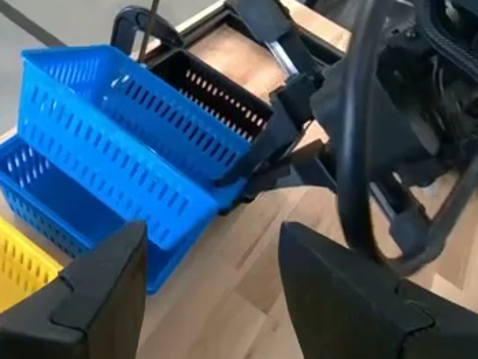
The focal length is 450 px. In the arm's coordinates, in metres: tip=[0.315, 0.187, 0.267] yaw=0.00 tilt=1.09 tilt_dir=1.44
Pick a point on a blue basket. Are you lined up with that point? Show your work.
Blue basket: pixel (30, 170)
Where the gripper would land if it went straight down: below the image
Gap right in the image ≈ -0.093 m
Gap up in the image ≈ 0.198 m
Image right, in the arm's axes = (cos(yaw), sin(yaw)) = (cos(0.00), sin(0.00)) = (1.000, 0.000)
Image up, in the arm's axes = (-sin(yaw), cos(yaw)) = (0.000, 1.000)
Move = gap right × image right + gap up × image up = -0.093 × (1.000, 0.000) + 0.198 × (0.000, 1.000) = (-0.093, 0.198) m
Target = tip + move = (0.315, 0.187) + (-0.093, 0.198) = (0.222, 0.385) m
Distance to move = √((-0.093)² + 0.198²) = 0.219 m
Lined up (within 0.02 m)? 0.219 ≥ 0.02, so no
